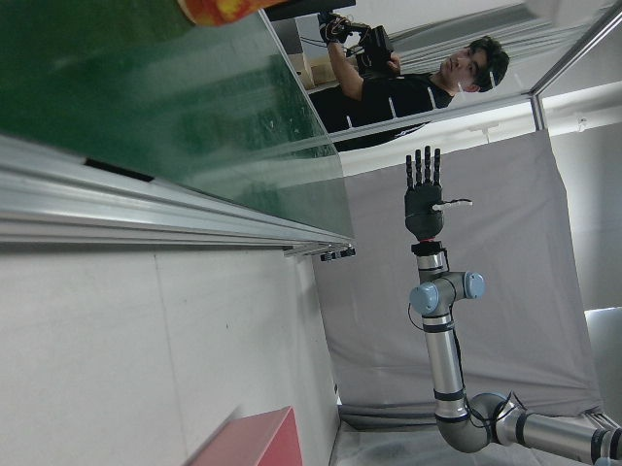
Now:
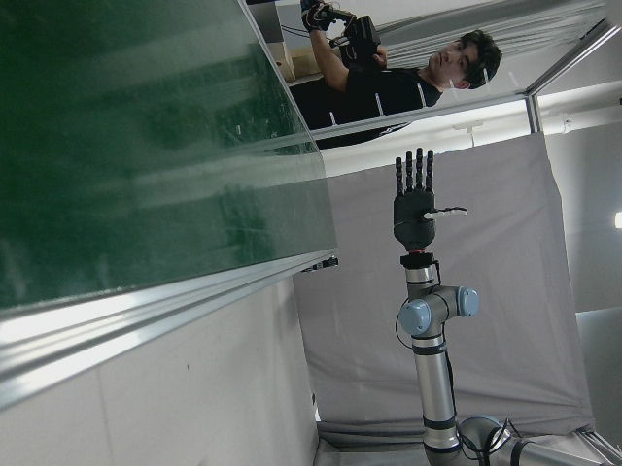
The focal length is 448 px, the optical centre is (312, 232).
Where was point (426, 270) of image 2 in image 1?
[435, 257]
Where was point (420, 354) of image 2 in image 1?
[429, 332]
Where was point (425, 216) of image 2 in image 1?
[433, 207]
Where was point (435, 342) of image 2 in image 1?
[443, 320]
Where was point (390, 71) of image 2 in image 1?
[403, 77]
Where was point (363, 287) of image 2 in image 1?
[380, 278]
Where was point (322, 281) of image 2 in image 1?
[341, 272]
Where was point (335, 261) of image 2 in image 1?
[352, 252]
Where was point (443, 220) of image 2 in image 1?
[451, 212]
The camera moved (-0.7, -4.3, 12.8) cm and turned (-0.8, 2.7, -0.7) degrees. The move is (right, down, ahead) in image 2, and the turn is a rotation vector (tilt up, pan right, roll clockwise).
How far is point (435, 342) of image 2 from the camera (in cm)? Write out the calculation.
In image 1: (443, 320)
Lens distortion: small
With the camera's turn undone = (443, 320) rotated by (0.8, -2.7, 0.7) degrees = (419, 314)
Shift in y = 314 - 342 = -28 px
Pixels from centre = 314 - 232 = 82 px
Depth = (focal length * move down - pixels from centre * move ahead) / shift = (448 * (-4.3) - 82 * 12.8) / (-28) = (-1926.4 - 1049.6) / (-28) = -2976 / (-28) = 106.3 cm
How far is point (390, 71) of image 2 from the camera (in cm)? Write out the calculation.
In image 1: (403, 77)
Lens distortion: small
With the camera's turn undone = (403, 77) rotated by (0.8, -2.7, 0.7) degrees = (384, 72)
Shift in x = 384 - 390 = -6 px, too small to triangulate
Estimated depth: about 172.0 cm
